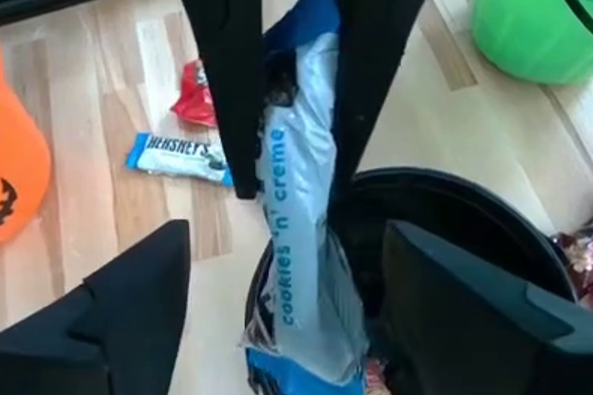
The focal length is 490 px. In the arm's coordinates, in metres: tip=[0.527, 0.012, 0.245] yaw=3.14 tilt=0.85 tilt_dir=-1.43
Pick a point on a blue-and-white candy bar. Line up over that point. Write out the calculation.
Blue-and-white candy bar: at (301, 200)
Spot straight below the gripper: (301, 248)
Gap right in the image ≈ 0.002 m
Gap up in the image ≈ 0.002 m
Image right, in the arm's axes = (cos(yaw), sin(yaw)) = (cos(3.14), sin(3.14)) = (-1.000, 0.002)
Image up, in the arm's axes = (-sin(yaw), cos(yaw)) = (-0.002, -1.000)
Move = gap right × image right + gap up × image up = 0.002 × (-1.000, 0.002) + 0.002 × (-0.002, -1.000) = (-0.002, -0.002) m
Target = tip + move = (0.527, 0.012) + (-0.002, -0.002) = (0.525, 0.010) m
Distance to move = √((-0.002)² + (-0.002)²) = 0.003 m
Lined up already (within 0.02 m)? 0.003 < 0.02, so yes
